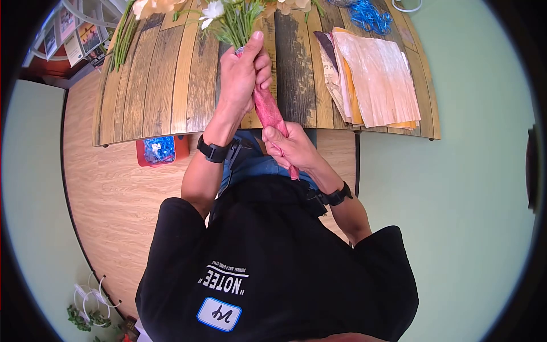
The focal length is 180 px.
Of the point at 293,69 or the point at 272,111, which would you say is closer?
the point at 272,111

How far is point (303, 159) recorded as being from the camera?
0.321 m

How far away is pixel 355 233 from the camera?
37.4 cm

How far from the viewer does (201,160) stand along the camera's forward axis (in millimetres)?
298

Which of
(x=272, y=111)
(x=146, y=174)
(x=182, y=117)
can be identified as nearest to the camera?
(x=272, y=111)

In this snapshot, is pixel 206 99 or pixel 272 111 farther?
pixel 206 99

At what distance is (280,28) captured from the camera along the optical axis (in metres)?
0.343

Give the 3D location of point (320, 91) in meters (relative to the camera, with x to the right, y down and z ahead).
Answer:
(0.112, -0.180, 0.369)

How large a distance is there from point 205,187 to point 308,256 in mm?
225

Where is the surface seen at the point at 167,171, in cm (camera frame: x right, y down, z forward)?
(-70.7, 1.4, 104.8)

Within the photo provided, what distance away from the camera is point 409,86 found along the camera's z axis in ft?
1.230

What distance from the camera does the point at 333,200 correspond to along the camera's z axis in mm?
378

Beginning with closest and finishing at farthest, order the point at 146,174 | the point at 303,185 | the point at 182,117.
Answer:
the point at 182,117
the point at 303,185
the point at 146,174

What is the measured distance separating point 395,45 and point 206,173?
2.169 feet

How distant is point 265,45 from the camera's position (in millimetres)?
345

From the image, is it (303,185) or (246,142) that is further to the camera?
(303,185)

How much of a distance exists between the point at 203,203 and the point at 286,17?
1.674 ft

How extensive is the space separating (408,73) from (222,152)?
1.943 feet

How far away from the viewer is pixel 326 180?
1.160 ft

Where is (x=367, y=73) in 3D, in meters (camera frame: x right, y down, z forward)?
(0.252, -0.253, 0.364)

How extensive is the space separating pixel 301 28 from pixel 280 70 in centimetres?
15.5

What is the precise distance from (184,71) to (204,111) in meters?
0.123

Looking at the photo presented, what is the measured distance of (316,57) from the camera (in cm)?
35.9
